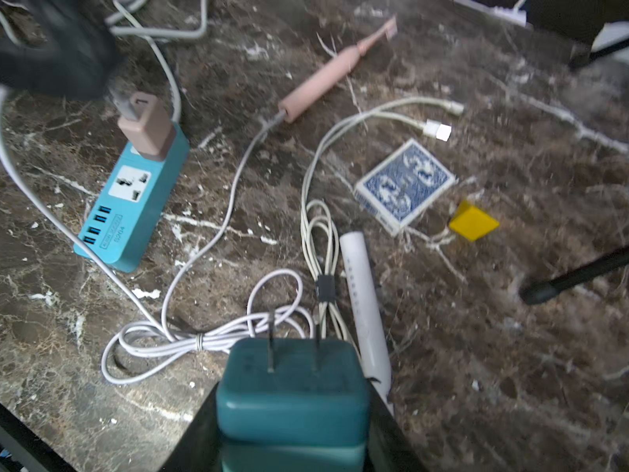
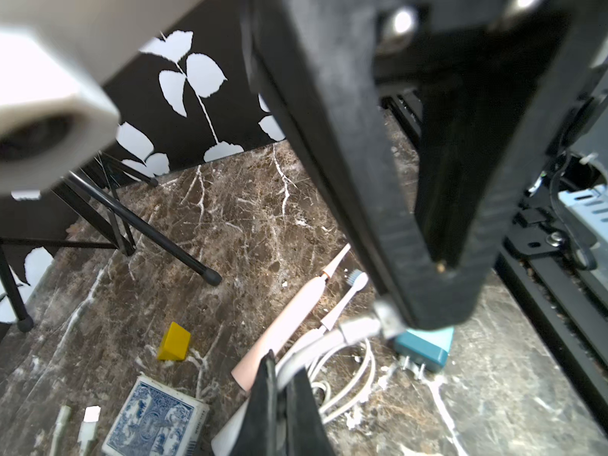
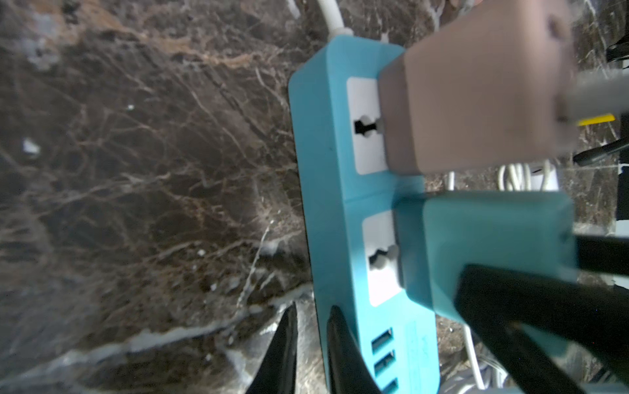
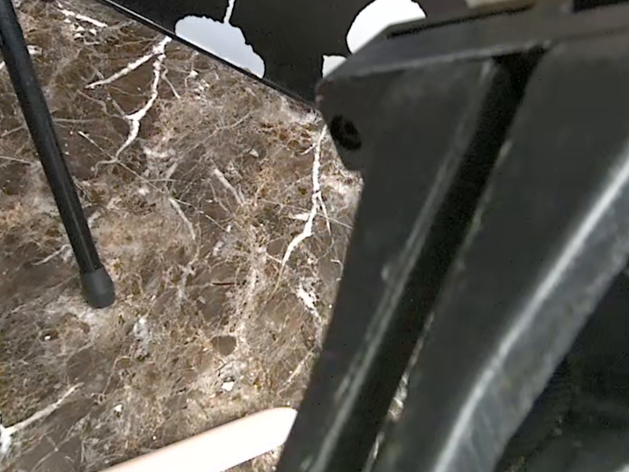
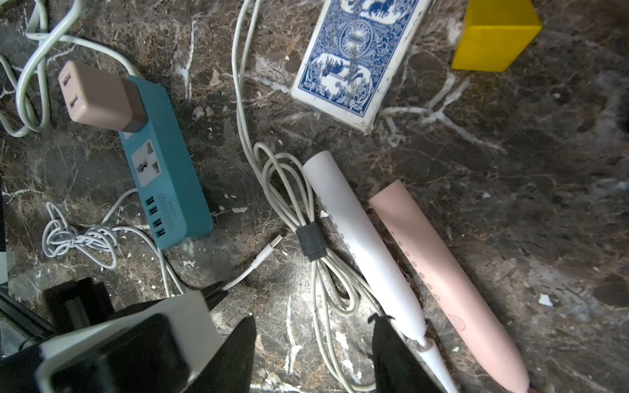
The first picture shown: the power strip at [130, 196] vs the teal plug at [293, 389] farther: power strip
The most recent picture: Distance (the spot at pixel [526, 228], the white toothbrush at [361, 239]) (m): 0.100
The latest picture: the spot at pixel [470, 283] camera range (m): 0.136
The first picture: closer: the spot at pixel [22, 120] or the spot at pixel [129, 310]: spot at pixel [129, 310]
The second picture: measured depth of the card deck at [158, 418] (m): 0.246
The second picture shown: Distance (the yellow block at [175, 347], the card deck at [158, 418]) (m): 0.063
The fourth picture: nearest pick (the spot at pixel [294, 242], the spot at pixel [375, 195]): spot at pixel [375, 195]
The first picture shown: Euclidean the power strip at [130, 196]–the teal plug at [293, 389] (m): 0.266
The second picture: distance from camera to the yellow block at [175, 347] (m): 0.284
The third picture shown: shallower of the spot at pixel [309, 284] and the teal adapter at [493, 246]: teal adapter at [493, 246]
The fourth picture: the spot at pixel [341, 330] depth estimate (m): 0.074
